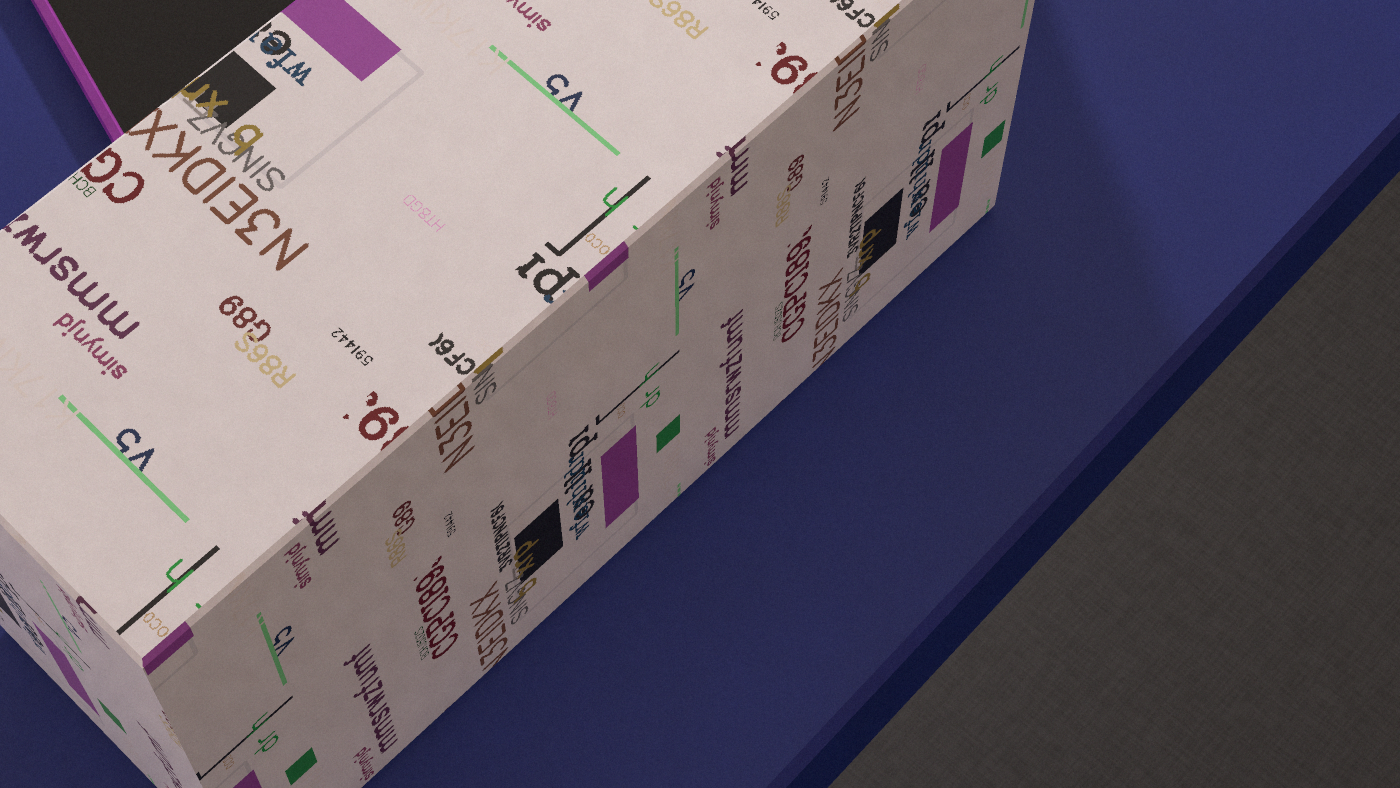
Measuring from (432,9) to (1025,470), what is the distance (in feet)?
0.45

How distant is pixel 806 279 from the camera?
42.0 cm

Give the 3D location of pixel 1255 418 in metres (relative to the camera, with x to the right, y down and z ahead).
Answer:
(0.255, 0.011, 1.215)

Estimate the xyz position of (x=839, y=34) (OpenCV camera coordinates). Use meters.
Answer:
(0.020, -0.051, 0.372)

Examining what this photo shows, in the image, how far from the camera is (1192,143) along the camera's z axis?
476 mm

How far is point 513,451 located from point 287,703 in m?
0.05

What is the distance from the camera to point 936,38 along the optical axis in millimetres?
393

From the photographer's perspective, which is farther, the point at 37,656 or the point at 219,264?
the point at 37,656

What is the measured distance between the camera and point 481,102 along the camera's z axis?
36.7cm

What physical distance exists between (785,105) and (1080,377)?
109 mm

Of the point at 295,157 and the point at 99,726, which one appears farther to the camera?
the point at 99,726

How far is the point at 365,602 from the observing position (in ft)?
1.21

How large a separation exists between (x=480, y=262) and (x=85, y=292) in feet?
0.17

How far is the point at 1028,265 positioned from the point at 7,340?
18.9cm

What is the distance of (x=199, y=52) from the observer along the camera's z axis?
1.557 feet

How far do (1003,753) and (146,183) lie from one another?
828 mm

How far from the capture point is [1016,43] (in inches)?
16.58

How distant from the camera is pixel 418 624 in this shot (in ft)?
1.28

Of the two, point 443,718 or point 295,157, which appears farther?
point 443,718

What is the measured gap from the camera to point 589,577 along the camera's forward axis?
17.16 inches

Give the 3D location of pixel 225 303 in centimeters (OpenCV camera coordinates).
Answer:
(-6.3, -1.2, 35.2)
